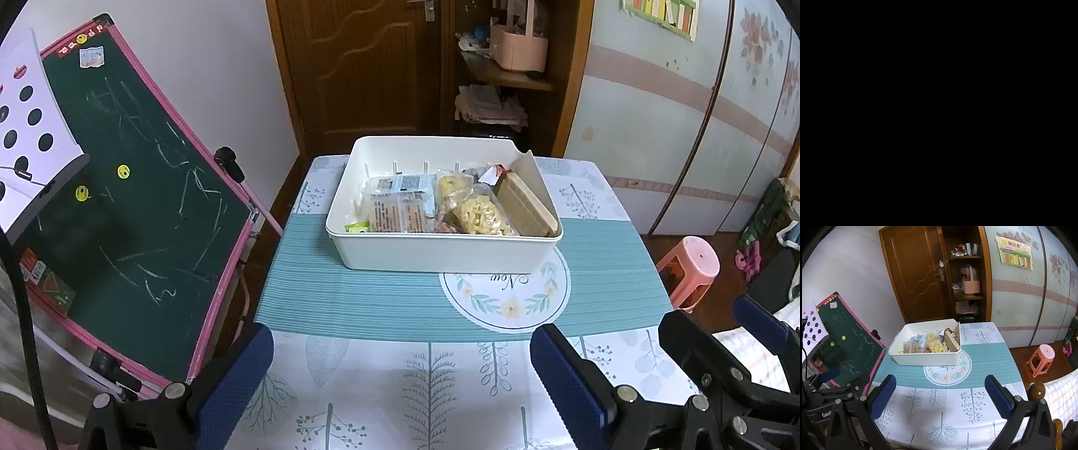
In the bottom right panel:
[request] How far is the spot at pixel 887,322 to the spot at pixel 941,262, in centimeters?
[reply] 112.5 cm
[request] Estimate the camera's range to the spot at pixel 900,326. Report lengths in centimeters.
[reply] 165.9 cm
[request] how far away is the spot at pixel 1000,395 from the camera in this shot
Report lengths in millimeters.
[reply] 73 mm
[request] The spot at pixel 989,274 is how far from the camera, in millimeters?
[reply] 675 mm
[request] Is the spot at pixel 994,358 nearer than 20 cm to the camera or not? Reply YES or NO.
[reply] NO
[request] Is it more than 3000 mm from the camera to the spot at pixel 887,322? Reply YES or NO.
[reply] NO
